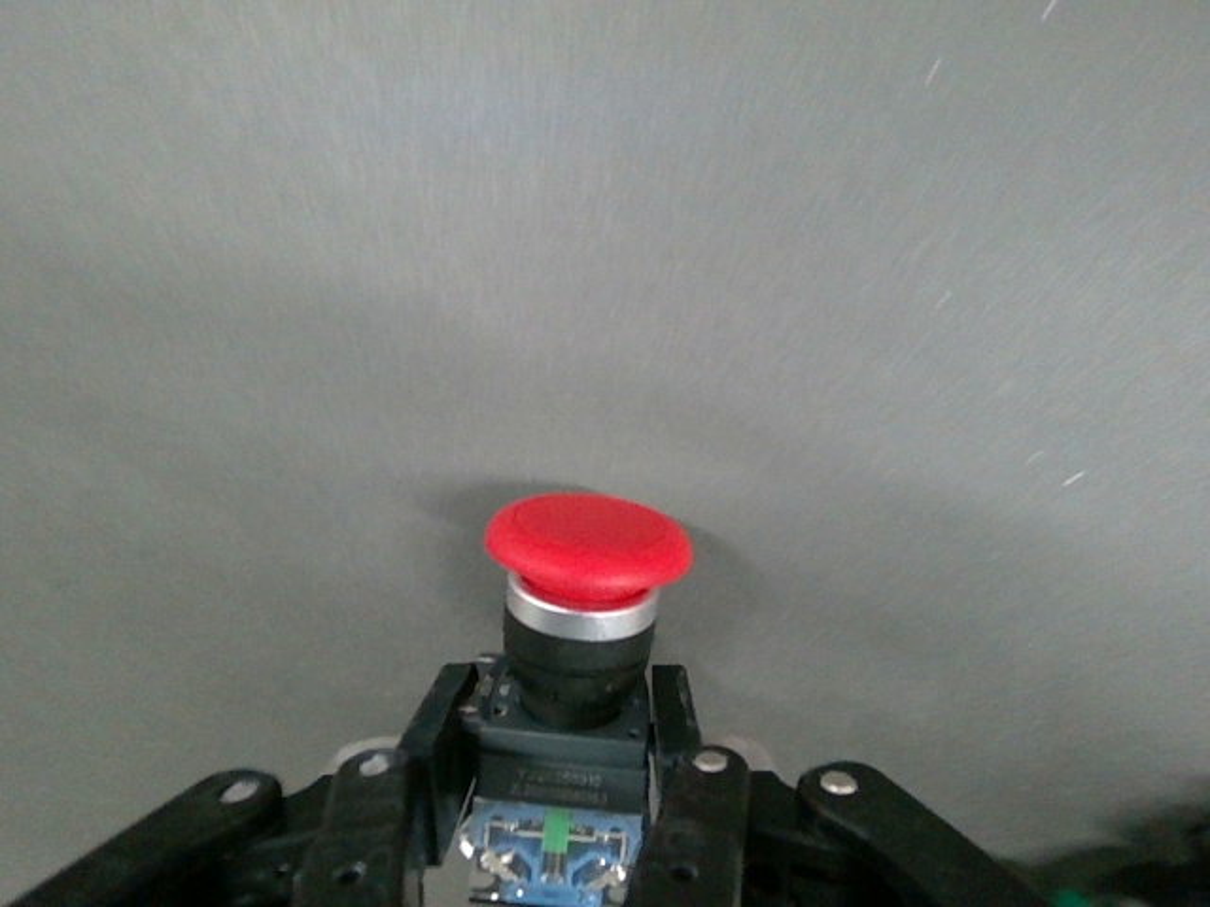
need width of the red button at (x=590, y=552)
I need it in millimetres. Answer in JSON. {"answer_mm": 41}
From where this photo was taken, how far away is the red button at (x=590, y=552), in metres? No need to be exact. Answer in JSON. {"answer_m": 0.14}
